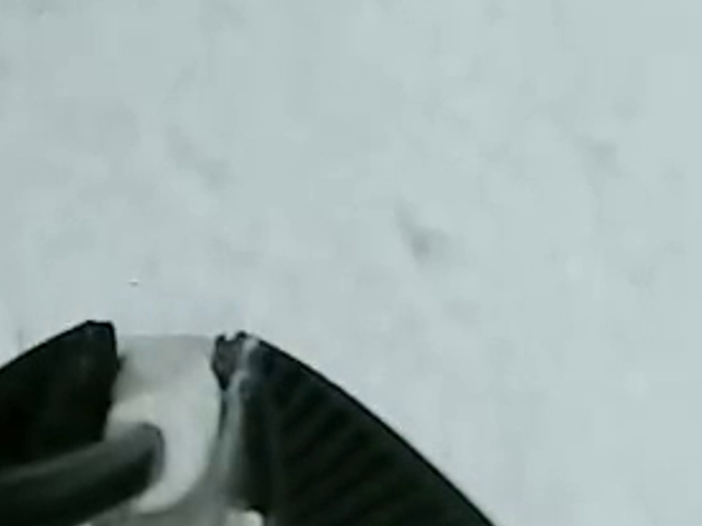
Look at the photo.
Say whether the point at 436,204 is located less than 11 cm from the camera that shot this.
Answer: no
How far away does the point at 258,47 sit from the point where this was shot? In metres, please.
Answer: The camera is 0.265 m from the point at 258,47.
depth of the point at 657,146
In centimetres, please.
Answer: That's 26.8 cm.
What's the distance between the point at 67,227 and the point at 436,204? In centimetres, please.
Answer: 8.0 cm
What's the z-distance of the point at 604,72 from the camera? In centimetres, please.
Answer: Roughly 27.3 cm.
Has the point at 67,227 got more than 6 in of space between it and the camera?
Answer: yes
